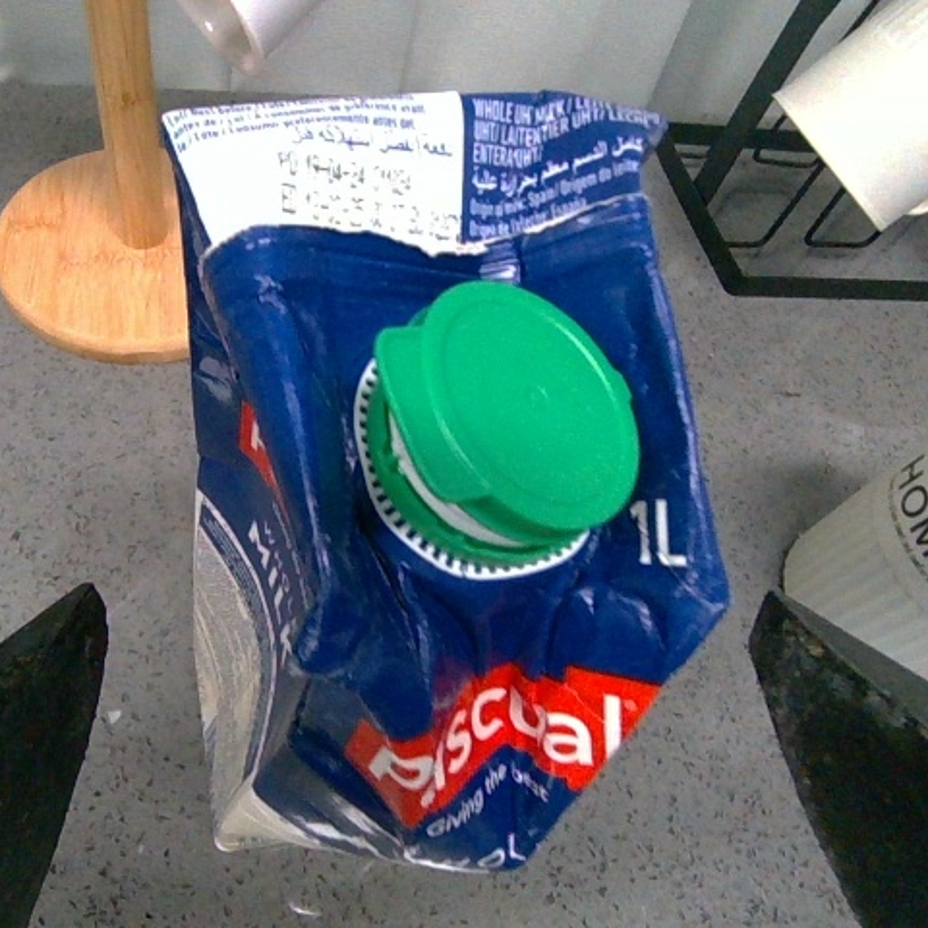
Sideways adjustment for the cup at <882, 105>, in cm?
Estimate: 20.7cm to the right.

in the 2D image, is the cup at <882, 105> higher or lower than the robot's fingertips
The cup at <882, 105> is higher in the 2D image.

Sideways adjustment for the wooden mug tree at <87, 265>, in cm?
Estimate: 12.3cm to the left.

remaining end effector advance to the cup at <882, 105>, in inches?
Approximately 10.5in.

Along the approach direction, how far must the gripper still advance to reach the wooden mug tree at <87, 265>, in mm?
Estimated 255mm.

